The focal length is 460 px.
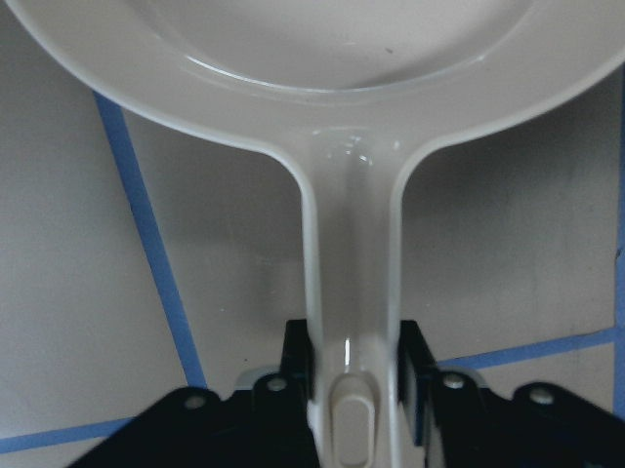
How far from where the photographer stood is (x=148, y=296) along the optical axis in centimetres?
23.1

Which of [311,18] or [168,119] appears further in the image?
[311,18]

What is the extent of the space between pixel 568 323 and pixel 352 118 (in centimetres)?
17.6

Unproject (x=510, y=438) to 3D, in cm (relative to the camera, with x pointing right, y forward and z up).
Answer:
(3.7, 8.7, -3.9)

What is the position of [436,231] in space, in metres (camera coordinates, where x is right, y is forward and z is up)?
(0.058, 0.228, 0.001)

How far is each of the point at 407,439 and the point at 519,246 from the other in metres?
0.115

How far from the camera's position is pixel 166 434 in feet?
0.301

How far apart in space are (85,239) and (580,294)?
0.256 meters

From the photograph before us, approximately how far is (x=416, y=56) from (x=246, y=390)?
0.478ft

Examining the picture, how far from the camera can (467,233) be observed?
0.229 m

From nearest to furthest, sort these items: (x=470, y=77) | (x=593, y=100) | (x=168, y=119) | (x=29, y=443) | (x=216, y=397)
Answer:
(x=216, y=397), (x=168, y=119), (x=470, y=77), (x=593, y=100), (x=29, y=443)

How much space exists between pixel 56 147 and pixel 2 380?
0.132 metres

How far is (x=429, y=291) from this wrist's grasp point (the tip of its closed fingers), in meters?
0.091

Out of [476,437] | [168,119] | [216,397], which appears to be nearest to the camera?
[476,437]

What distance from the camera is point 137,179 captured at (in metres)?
0.212

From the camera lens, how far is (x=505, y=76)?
16.3 centimetres

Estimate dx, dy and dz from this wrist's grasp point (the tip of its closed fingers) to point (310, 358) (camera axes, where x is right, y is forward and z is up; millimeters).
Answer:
(-15, -9, -3)

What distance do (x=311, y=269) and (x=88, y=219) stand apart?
0.425 feet

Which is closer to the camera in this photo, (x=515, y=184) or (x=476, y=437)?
(x=476, y=437)

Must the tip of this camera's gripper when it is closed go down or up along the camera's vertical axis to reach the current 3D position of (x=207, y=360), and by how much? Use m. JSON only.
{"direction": "down", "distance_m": 0.030}

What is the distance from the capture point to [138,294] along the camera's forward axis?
23.0 cm

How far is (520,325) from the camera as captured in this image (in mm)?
247

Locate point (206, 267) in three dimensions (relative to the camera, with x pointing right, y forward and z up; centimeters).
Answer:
(-5.7, 22.8, -1.7)

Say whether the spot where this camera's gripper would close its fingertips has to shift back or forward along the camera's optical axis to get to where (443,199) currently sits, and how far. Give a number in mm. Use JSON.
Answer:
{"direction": "forward", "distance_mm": 64}

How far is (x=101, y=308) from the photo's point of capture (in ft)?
0.759

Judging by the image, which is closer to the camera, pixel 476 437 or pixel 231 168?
pixel 476 437

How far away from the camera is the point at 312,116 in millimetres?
166
